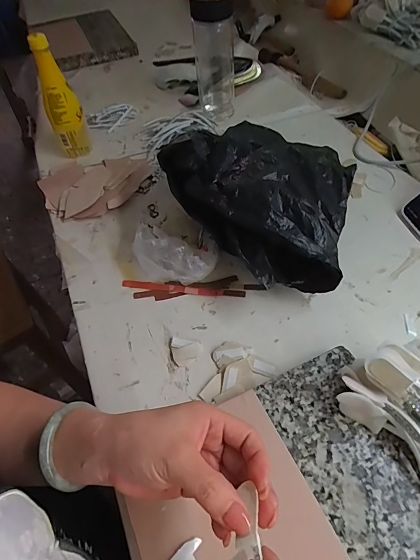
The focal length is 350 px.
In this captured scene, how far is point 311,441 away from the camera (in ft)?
1.16

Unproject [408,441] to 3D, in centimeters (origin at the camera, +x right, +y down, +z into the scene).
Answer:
(19.0, 15.5, 33.9)

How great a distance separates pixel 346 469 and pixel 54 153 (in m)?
0.74

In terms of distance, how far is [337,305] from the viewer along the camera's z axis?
479 millimetres

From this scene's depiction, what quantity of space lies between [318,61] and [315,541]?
1.12 metres

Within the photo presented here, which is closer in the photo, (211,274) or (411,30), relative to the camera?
(211,274)

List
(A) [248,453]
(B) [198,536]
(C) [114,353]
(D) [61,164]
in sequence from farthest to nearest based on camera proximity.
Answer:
(D) [61,164]
(C) [114,353]
(B) [198,536]
(A) [248,453]

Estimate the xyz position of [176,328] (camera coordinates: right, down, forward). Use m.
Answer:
(-0.044, 0.064, 0.469)

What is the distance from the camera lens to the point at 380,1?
79.6cm

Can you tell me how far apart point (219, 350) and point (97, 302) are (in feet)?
0.63

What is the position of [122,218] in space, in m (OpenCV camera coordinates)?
(-0.149, -0.105, 0.605)

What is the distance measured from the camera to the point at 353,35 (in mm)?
859

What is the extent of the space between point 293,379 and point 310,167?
0.881ft

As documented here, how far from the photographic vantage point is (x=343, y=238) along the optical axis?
547 mm

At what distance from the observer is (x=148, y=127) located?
74.9 cm

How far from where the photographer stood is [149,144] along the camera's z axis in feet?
2.39

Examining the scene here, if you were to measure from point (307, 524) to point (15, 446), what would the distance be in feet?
0.84

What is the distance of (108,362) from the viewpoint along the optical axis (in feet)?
1.45

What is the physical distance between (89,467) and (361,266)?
0.43 m

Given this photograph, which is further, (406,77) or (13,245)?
(13,245)

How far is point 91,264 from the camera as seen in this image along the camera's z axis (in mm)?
551

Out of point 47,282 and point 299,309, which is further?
point 47,282

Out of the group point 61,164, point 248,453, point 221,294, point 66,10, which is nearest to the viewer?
point 248,453
